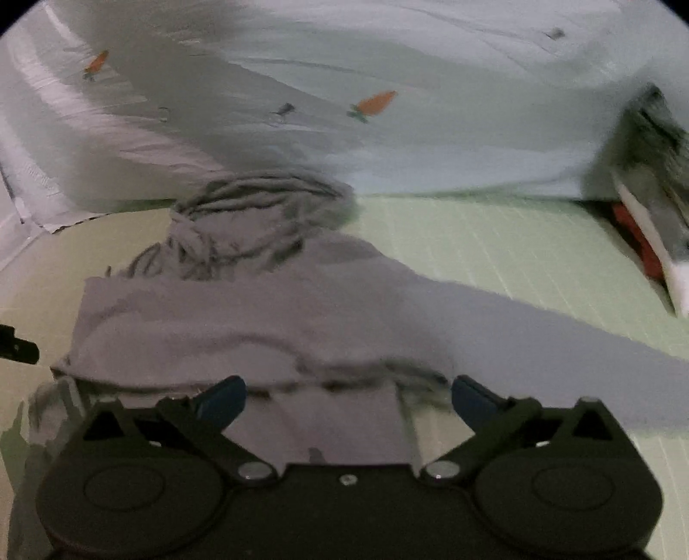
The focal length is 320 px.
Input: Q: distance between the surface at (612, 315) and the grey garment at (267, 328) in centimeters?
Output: ~38.1 cm.
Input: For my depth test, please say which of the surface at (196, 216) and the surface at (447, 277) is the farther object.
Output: The surface at (196, 216).
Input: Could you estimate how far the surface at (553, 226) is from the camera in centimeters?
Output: ~43.9 cm.
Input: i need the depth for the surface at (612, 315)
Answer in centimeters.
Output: ~28.9 cm.
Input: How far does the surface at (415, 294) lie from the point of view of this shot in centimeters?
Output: ~31.4 cm.
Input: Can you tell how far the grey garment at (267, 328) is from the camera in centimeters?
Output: ~26.3 cm.
